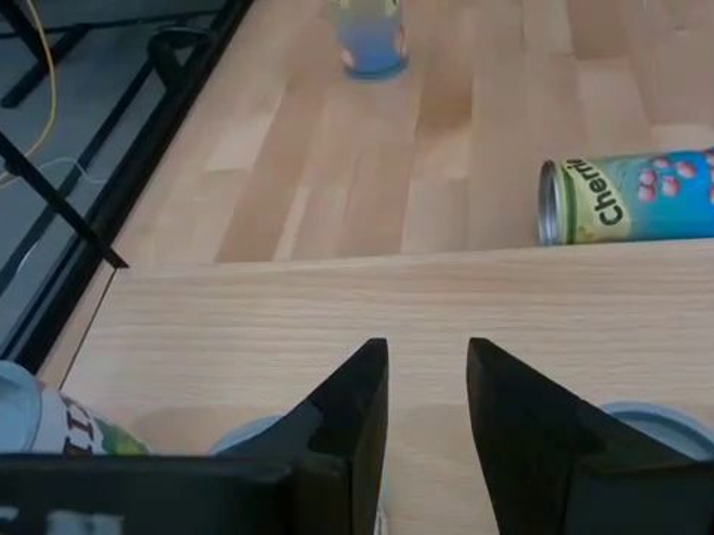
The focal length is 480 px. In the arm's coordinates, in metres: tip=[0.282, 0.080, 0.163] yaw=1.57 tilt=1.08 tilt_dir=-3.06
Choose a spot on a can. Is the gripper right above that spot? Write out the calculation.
Can: pixel (668, 195)
Spot straight below the gripper: (448, 510)
Offset right in the image: about 0.133 m
Offset up in the image: about 0.146 m
Image right, in the arm's axes = (cos(yaw), sin(yaw)) = (cos(1.57), sin(1.57)) = (0.001, 1.000)
Image up, in the arm's axes = (-sin(yaw), cos(yaw)) = (-1.000, 0.001)
Move = offset right * image right + offset up * image up = 0.133 * (0.001, 1.000) + 0.146 * (-1.000, 0.001) = (-0.146, 0.133) m
Goal = tip + move = (0.282, 0.080) + (-0.146, 0.133) = (0.136, 0.213) m
Distance to move = sqrt((-0.146)^2 + 0.133^2) = 0.197 m
Lined up (within 0.02 m)? 0.197 >= 0.02, so no
